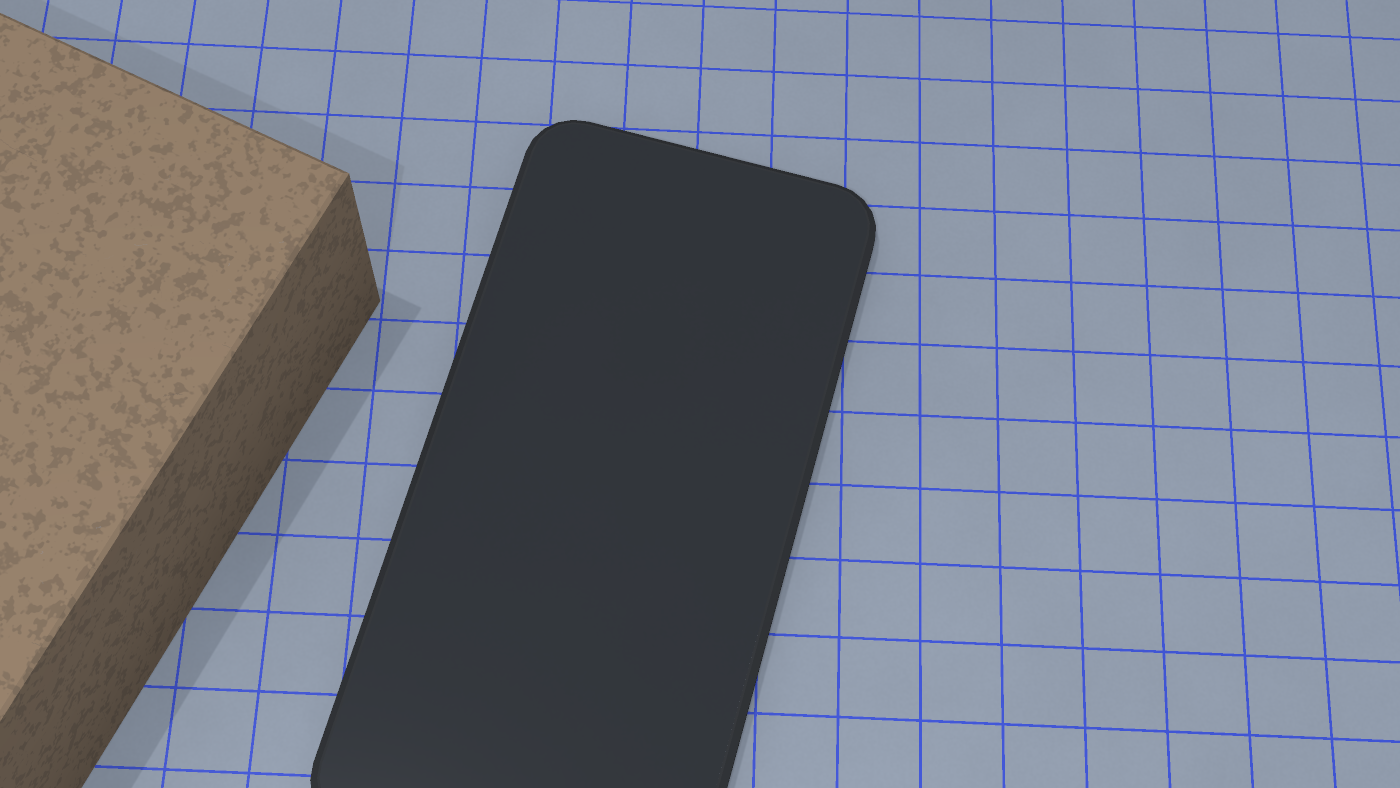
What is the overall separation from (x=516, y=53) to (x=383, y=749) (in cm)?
16.2

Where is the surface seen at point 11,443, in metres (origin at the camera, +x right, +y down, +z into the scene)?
(-0.122, 0.009, 0.392)

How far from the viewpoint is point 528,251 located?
1.527 ft

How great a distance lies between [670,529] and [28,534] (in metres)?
0.125

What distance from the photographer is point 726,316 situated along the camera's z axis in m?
0.461

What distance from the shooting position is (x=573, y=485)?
44.5 centimetres

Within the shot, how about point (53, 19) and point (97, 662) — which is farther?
point (53, 19)

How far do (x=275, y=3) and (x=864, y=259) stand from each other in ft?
0.480

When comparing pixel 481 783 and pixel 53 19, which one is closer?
pixel 481 783

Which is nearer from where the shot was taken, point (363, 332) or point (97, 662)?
point (97, 662)

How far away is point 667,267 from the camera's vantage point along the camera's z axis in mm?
465

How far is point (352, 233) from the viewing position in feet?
1.420

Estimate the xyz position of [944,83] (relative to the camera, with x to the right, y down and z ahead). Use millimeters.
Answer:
(55, -69, 494)

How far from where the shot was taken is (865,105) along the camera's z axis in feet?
1.611

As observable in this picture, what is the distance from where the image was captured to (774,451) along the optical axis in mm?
449

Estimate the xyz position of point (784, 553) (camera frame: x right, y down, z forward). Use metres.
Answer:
(0.017, 0.032, 0.441)

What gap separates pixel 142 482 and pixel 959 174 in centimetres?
19.3

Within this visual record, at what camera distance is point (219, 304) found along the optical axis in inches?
15.91

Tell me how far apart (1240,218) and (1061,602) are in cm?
9.9

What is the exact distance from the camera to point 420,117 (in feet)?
1.597
